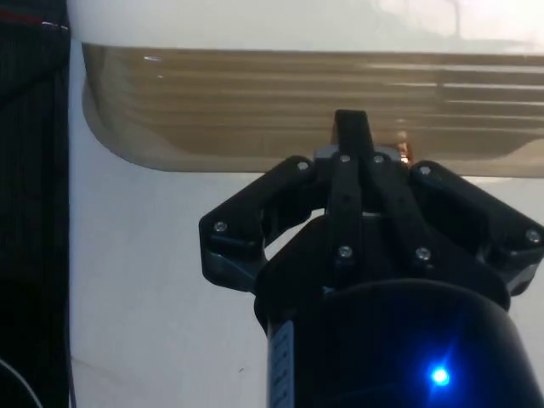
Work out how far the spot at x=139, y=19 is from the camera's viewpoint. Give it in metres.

approx. 0.223 metres

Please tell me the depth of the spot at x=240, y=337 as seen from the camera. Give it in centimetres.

approx. 65.1 centimetres

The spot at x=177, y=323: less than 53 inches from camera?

yep

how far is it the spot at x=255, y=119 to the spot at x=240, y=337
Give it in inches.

approx. 17.1 inches

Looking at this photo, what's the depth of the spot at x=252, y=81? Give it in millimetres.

approx. 256 millimetres

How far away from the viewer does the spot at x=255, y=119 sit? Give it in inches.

approx. 10.6 inches

